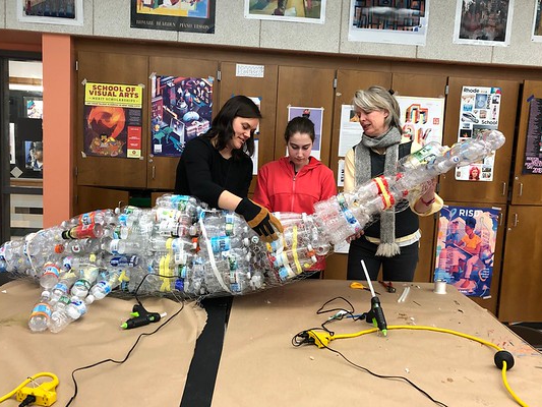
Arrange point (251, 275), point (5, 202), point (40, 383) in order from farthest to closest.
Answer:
point (5, 202)
point (251, 275)
point (40, 383)

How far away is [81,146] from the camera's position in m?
3.03

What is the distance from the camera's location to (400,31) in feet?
9.76

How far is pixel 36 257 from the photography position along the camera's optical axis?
1698mm

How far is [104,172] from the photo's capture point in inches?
120

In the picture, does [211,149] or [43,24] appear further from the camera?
[43,24]

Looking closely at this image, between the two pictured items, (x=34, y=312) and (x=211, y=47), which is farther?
(x=211, y=47)

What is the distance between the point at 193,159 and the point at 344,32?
180 centimetres

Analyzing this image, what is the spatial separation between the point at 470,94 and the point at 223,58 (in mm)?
1871

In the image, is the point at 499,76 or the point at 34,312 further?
the point at 499,76

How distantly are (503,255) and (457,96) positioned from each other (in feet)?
4.25

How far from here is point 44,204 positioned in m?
2.99

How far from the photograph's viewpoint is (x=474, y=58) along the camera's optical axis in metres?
3.03

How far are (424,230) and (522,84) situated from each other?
1311mm

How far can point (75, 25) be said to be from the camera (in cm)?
286

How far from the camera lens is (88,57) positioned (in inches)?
116

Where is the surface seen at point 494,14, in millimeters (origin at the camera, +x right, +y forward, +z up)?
(1646, 3025, 1387)

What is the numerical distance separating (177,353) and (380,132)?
49.8 inches

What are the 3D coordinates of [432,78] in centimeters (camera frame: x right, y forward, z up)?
(121, 309, 93)

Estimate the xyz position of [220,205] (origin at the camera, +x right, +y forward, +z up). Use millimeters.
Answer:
(-199, 1621, -6)

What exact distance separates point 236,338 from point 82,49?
101 inches

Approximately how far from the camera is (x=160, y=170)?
3066mm

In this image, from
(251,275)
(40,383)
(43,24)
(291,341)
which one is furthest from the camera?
(43,24)
